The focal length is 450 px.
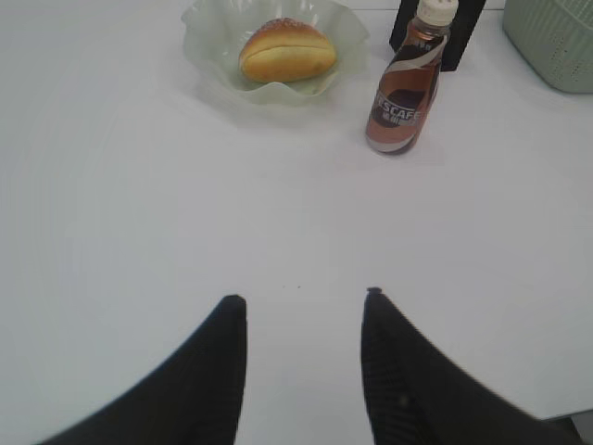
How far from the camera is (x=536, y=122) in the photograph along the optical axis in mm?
552

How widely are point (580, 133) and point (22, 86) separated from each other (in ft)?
2.099

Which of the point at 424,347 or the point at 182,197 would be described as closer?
the point at 424,347

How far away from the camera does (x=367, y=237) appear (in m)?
0.422

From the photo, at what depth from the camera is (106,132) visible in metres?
0.471

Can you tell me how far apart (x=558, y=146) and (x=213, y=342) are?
1.809 feet

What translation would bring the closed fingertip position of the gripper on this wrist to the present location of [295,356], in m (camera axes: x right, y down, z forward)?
(-0.004, 0.081, 0.226)

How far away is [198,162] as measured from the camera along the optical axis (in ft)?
1.504

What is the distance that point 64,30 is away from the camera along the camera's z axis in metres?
0.569

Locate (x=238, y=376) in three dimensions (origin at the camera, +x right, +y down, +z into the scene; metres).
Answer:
(-0.013, 0.039, 0.105)

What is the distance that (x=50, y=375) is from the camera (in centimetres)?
32.3

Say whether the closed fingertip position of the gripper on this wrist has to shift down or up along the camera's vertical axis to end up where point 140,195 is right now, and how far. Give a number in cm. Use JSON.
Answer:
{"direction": "up", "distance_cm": 4.3}

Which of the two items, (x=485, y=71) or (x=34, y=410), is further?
(x=485, y=71)

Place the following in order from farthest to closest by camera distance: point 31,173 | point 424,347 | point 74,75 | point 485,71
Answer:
point 485,71, point 74,75, point 31,173, point 424,347

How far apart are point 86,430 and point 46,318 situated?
1.080ft

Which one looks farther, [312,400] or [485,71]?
[485,71]

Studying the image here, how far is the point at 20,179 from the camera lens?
0.423 metres

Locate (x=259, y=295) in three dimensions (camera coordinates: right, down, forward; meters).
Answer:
(-0.030, 0.072, 0.375)

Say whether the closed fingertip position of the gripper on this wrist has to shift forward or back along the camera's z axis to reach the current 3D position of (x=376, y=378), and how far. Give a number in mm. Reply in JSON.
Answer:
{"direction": "back", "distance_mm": 19}

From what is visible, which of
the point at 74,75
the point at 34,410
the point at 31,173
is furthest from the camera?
the point at 74,75

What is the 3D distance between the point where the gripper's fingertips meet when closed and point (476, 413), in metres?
0.058

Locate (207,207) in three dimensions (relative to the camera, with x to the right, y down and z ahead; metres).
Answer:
(-0.084, 0.000, 0.425)

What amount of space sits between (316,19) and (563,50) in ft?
0.985

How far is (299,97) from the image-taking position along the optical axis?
1.567 ft

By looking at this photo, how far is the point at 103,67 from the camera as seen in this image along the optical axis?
0.533 metres

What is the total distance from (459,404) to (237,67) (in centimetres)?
52.5

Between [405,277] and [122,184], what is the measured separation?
10.81 inches
